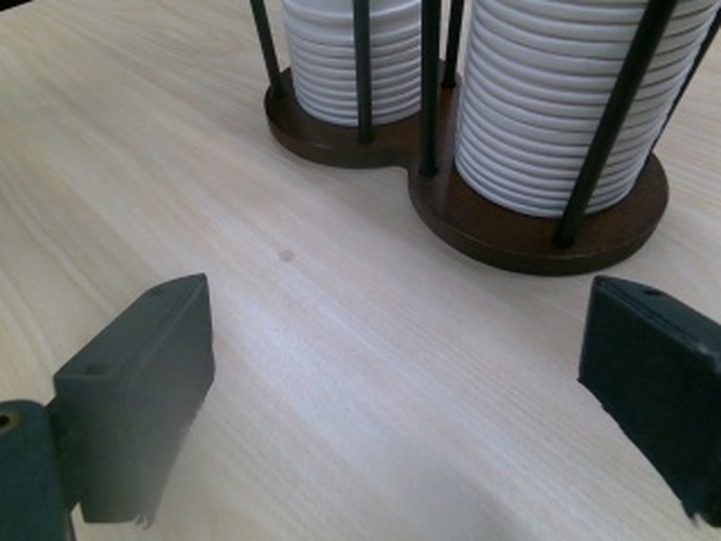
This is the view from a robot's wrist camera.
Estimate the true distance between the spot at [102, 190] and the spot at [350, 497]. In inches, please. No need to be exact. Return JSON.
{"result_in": 7}

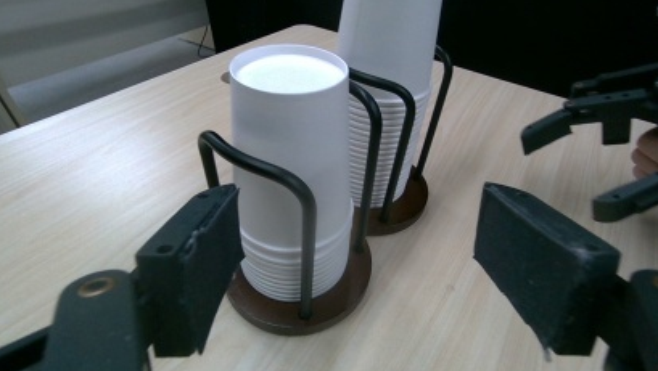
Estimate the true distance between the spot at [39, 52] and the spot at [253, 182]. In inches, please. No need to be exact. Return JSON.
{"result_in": 60}

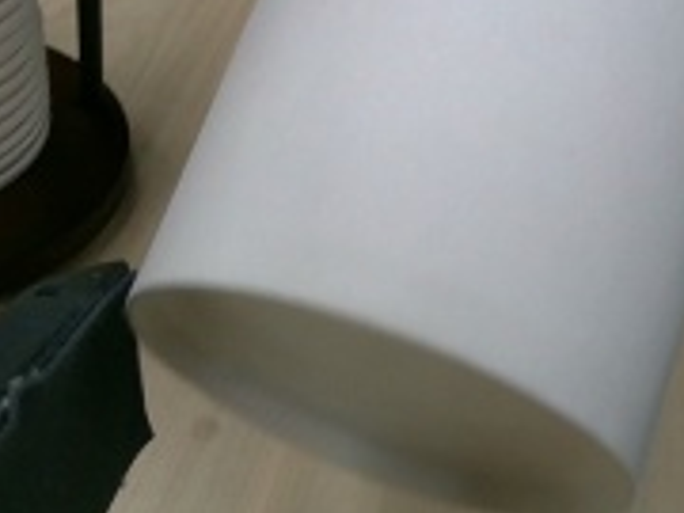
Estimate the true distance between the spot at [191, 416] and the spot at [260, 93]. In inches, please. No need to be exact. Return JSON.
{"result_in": 5}

